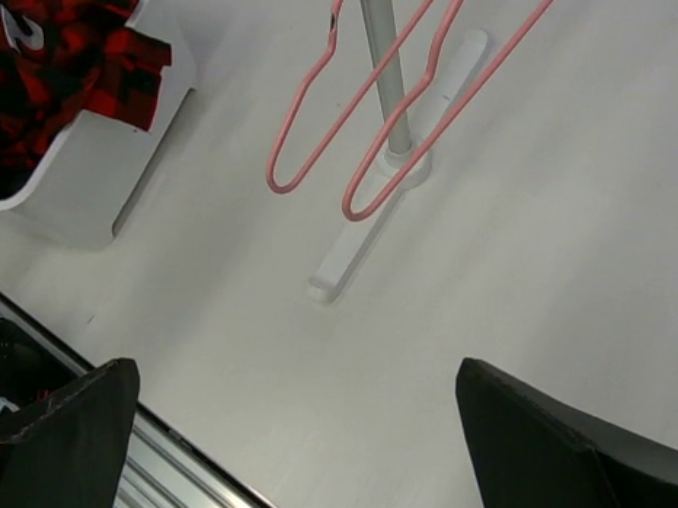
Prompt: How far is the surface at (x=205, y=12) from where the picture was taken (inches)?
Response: 33.7

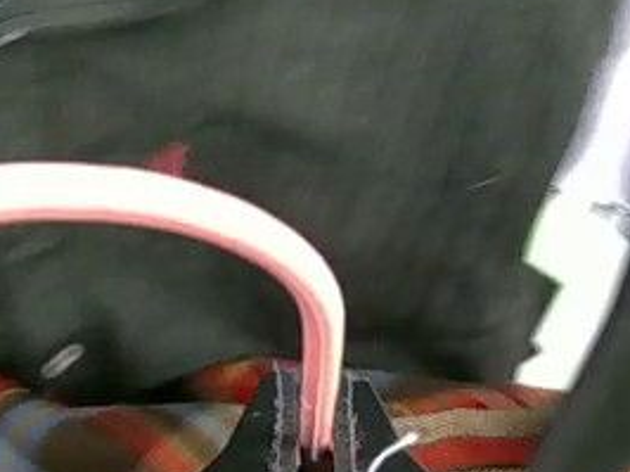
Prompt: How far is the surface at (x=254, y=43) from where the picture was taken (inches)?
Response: 11.4

